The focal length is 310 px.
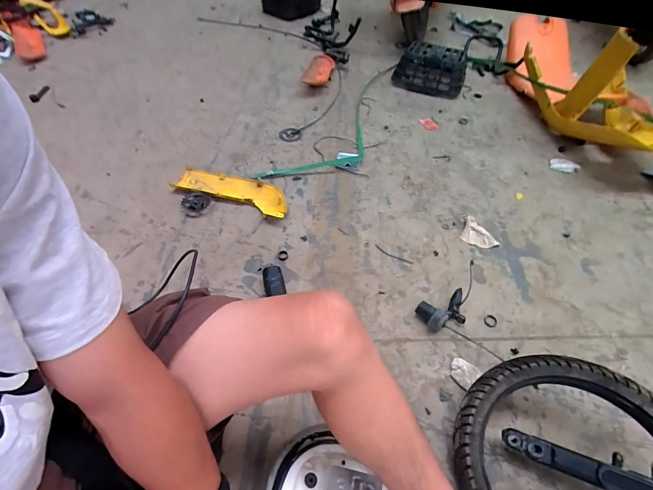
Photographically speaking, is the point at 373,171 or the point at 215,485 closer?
the point at 215,485

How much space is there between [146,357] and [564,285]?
0.956 metres

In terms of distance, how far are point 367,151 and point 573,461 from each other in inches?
35.91

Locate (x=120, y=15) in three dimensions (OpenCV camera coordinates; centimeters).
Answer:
(-101.8, -113.4, 152.9)

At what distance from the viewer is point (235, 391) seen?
1.172 feet

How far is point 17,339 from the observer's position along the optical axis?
20.9cm

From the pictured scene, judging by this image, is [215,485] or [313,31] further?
[313,31]

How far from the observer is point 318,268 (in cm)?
82.2

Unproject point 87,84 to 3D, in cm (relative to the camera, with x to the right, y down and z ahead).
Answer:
(-95.5, -64.2, 123.6)

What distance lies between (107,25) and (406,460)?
201.6cm

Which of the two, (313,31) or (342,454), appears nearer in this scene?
(342,454)

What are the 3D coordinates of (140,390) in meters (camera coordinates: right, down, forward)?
(-0.167, 0.130, 0.276)

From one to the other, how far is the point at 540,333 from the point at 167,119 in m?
1.313

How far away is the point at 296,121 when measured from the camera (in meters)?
1.089

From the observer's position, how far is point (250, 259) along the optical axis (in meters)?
0.825

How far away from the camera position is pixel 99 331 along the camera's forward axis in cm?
25.4

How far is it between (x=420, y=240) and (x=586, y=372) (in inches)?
17.96

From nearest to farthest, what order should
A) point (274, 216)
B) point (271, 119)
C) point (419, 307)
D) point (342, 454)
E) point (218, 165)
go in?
point (342, 454) < point (419, 307) < point (274, 216) < point (218, 165) < point (271, 119)

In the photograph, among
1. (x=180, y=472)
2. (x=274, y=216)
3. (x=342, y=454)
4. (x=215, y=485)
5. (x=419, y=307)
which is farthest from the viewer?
(x=274, y=216)

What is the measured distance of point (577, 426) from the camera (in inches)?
24.78

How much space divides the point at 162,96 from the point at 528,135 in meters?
1.426

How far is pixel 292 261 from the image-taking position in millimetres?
826

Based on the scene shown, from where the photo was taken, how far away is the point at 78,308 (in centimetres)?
23.9
